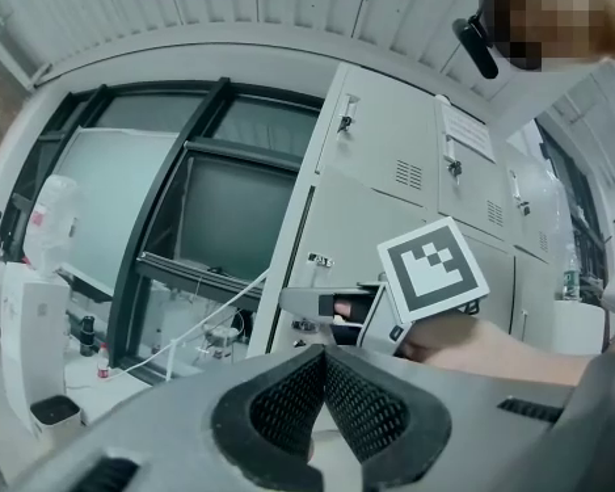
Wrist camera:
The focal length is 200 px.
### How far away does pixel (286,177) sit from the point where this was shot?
Approx. 1279 mm

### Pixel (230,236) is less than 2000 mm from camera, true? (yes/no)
Yes

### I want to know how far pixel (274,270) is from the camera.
Approx. 345 mm

